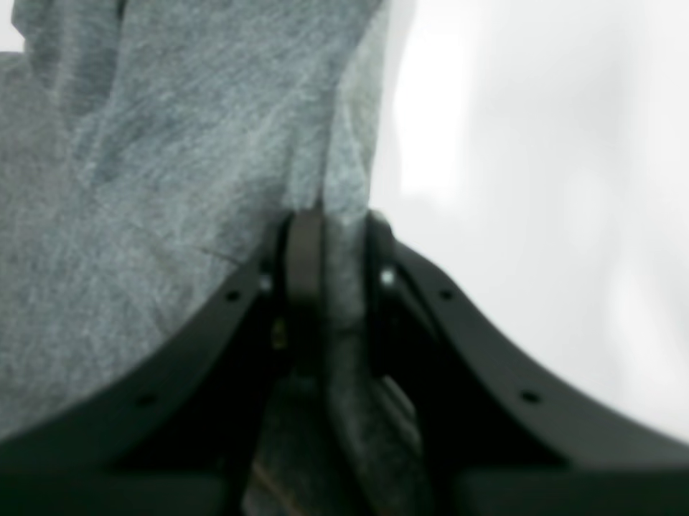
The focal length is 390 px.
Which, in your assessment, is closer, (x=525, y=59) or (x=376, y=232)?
(x=376, y=232)

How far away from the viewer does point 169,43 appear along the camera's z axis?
0.456ft

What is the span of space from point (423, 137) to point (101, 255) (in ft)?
0.39

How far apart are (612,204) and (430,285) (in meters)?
0.08

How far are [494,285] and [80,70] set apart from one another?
0.547 feet

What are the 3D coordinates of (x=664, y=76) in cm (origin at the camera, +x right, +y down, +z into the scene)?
(10.1, -5.8, 12.4)

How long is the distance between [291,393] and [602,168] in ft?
0.39

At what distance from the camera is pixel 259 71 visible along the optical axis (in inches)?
5.12

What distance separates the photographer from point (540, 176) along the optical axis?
13.2 centimetres

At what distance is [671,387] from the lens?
11.1 cm

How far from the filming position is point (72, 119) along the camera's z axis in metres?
0.14

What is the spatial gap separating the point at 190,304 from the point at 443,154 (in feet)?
0.33

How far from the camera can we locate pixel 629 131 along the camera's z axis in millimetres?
125

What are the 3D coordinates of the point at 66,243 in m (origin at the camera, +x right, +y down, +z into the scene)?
(-0.094, -0.005, 0.132)

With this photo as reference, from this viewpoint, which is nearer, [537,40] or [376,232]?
[376,232]

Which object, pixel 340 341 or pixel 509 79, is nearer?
pixel 340 341

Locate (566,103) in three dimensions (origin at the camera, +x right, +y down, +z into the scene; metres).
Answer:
(0.075, -0.052, 0.133)

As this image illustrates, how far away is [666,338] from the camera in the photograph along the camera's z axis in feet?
0.37

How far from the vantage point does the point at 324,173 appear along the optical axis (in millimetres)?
111

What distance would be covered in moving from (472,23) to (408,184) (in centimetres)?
6.6

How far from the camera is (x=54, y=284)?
0.429 feet
